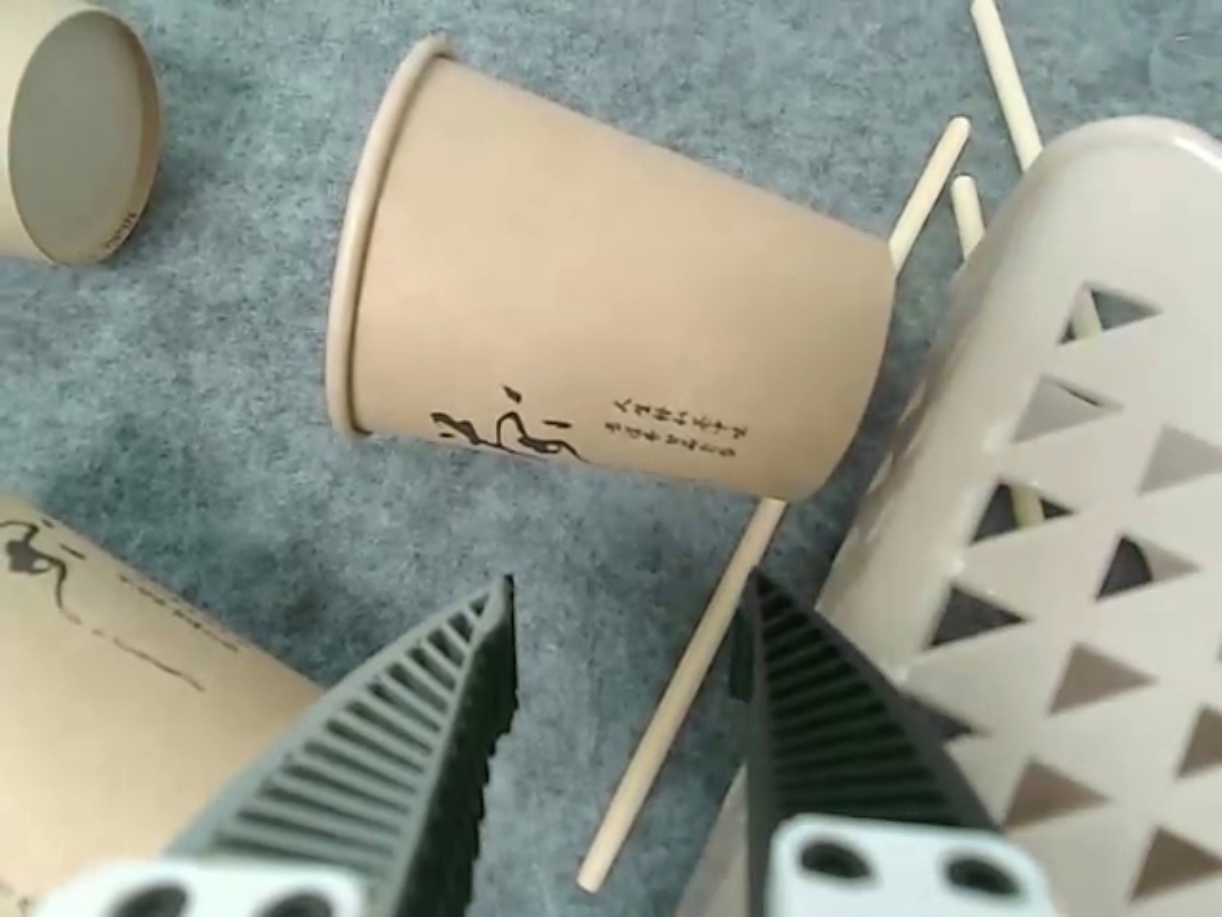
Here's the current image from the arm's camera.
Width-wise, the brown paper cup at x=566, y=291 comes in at 0.055 m.
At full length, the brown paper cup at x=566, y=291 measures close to 0.087 m.
